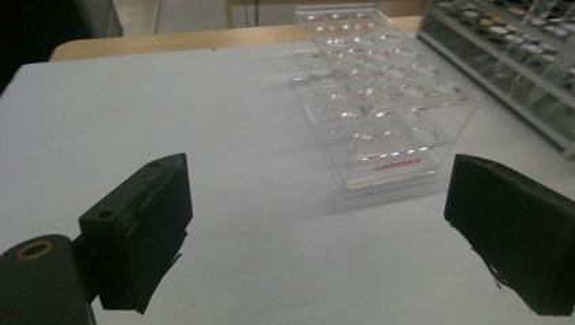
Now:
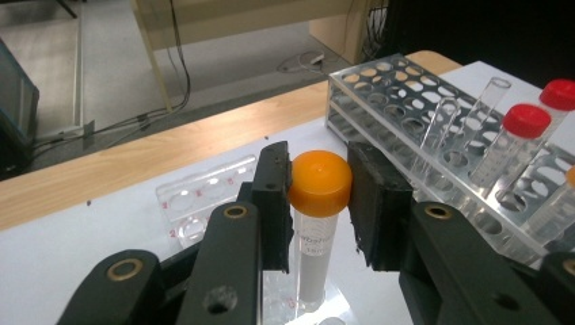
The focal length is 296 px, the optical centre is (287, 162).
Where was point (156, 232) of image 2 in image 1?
[270, 73]
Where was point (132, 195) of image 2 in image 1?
[249, 50]
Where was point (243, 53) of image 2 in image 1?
hidden
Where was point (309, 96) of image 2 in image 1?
[398, 25]
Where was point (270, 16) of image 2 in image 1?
out of view
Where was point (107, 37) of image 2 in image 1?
out of view
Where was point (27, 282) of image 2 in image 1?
[173, 81]
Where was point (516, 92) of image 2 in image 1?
out of view
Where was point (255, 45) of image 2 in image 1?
hidden
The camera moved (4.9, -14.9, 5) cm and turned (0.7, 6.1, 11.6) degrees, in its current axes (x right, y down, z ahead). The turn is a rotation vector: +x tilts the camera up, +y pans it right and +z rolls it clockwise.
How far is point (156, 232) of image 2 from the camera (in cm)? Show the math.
Same point in image 1: (270, 73)
Lens distortion: small
With the camera's turn undone = (270, 73) rotated by (-0.7, -6.1, -11.6) degrees = (221, 84)
Shift in y = 84 - 232 = -148 px
Pixels from centre = 84 - 162 = -78 px
Depth = (focal length × move down - pixels from centre × move ahead) / shift = (296 × (-14.9) - (-78) × 5) / (-148) = (-4410.4 - (-390)) / (-148) = -4020.4 / (-148) = 27.2 cm
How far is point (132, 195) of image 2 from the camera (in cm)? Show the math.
Same point in image 1: (249, 50)
Lens distortion: small
With the camera's turn undone = (249, 50) rotated by (-0.7, -6.1, -11.6) degrees = (195, 65)
Shift in y = 65 - 195 = -130 px
Pixels from centre = 65 - 162 = -97 px
Depth = (focal length × move down - pixels from centre × move ahead) / shift = (296 × (-14.9) - (-97) × 5) / (-130) = (-4410.4 - (-485)) / (-130) = -3925.4 / (-130) = 30.2 cm
